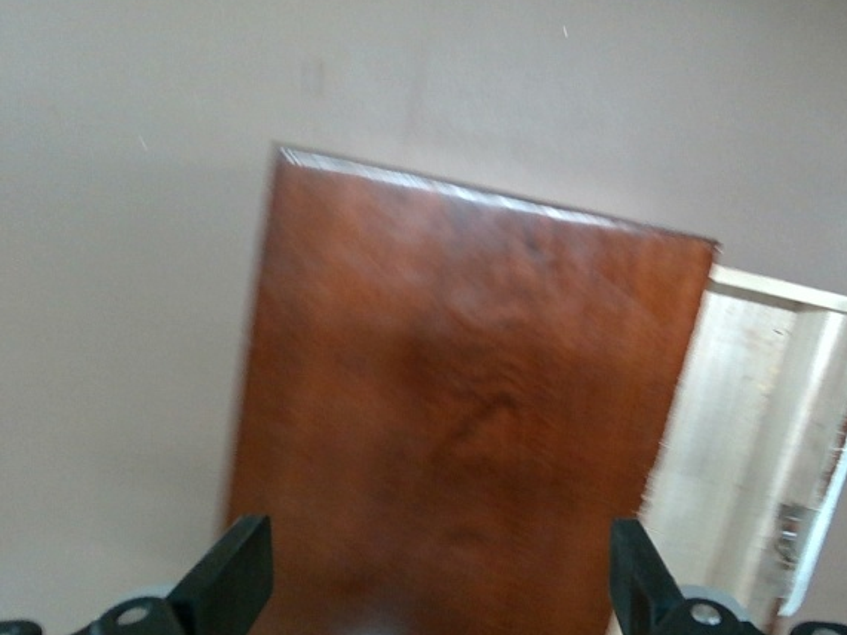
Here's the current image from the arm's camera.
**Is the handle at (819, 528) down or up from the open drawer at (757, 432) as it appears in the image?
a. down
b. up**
a

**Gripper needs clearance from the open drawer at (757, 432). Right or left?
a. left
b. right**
a

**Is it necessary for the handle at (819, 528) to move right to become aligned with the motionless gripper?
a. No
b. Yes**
a

